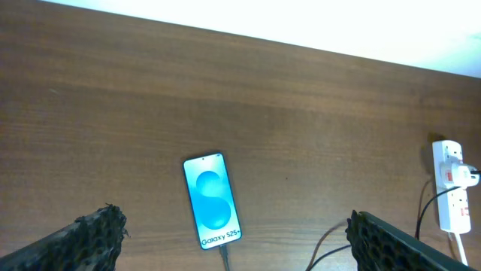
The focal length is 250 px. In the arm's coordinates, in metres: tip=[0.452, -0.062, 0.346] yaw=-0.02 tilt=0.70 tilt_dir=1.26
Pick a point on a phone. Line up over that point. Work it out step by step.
Phone: at (214, 211)
Where the gripper would land: (192, 195)
Error right in the picture ~ 0.041 m
Error up in the picture ~ -0.025 m
Picture right, in the arm's axes = (cos(yaw), sin(yaw)) = (cos(-0.02), sin(-0.02)) = (1.000, -0.020)
Picture up, in the arm's axes = (-sin(yaw), cos(yaw)) = (0.020, 1.000)
Move = error right * picture right + error up * picture up = 0.041 * (1.000, -0.020) + (-0.025) * (0.020, 1.000) = (0.041, -0.026) m
New position = tip + move = (0.452, -0.062) + (0.041, -0.026) = (0.493, -0.088) m
Length of the move = sqrt(0.041**2 + (-0.026)**2) = 0.049 m
Lined up before moving (within 0.02 m)? 0.049 >= 0.02, so no
